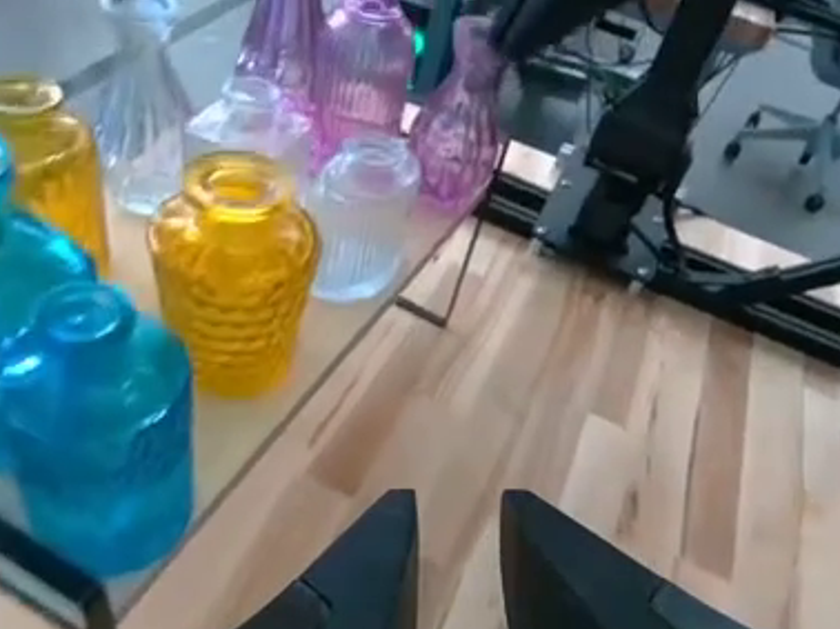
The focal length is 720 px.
Which direction, right or left, is a sideways-moving arm going if it passes over the ribbed pink vase at (454, 136) before the yellow vase at (232, 234)?
left
If you removed whichever of the yellow vase at (232, 234) or the ribbed pink vase at (454, 136) is further right in the image, which would remain?
the yellow vase
With equal real widths, which would appear narrower in the image: the yellow vase at (232, 234) or the ribbed pink vase at (454, 136)?
the ribbed pink vase
Pulled directly away from the camera, would the ribbed pink vase at (454, 136) lead the way ahead of the yellow vase at (232, 234)?
yes
